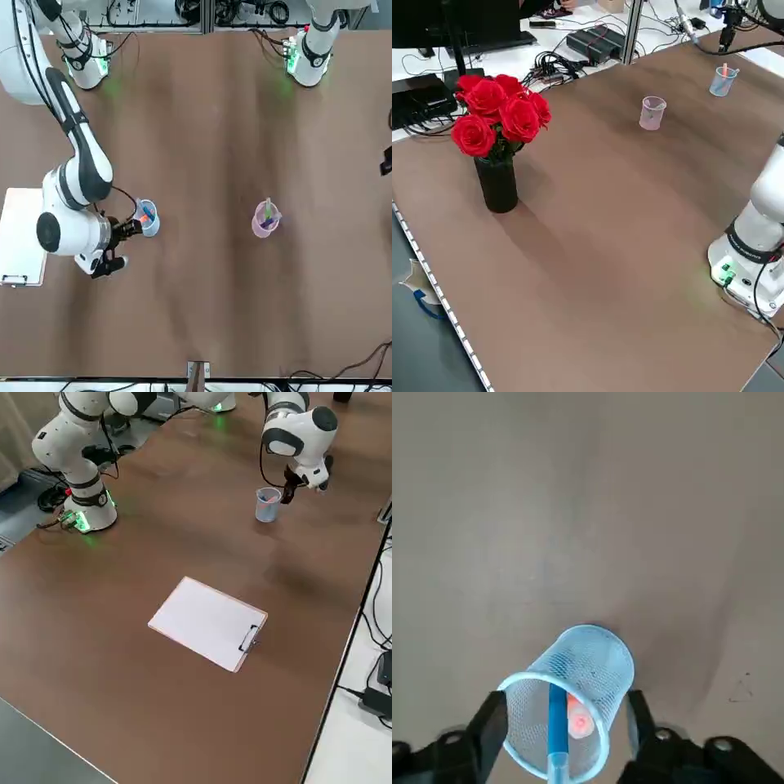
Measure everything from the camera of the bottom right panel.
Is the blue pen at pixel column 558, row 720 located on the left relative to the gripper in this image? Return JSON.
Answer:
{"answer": true}
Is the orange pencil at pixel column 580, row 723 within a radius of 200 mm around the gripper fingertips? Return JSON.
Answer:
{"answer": true}
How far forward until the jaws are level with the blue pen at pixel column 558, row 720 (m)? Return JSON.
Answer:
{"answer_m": 0.065}
